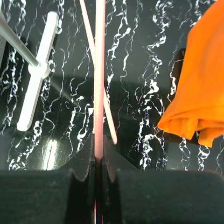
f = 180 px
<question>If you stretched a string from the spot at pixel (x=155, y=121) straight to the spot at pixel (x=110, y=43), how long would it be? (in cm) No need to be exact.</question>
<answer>Roughly 27 cm.</answer>
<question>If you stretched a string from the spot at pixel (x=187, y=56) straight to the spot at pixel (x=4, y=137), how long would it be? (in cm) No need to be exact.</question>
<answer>Roughly 55 cm.</answer>
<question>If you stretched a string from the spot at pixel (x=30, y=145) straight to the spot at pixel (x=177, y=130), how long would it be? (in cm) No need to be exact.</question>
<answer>Roughly 39 cm.</answer>
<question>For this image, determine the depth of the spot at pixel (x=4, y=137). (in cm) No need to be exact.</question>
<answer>Roughly 51 cm.</answer>
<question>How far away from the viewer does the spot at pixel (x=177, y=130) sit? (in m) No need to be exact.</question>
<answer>Roughly 0.44 m.</answer>
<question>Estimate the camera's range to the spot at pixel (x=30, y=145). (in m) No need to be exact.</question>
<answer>Roughly 0.50 m.</answer>
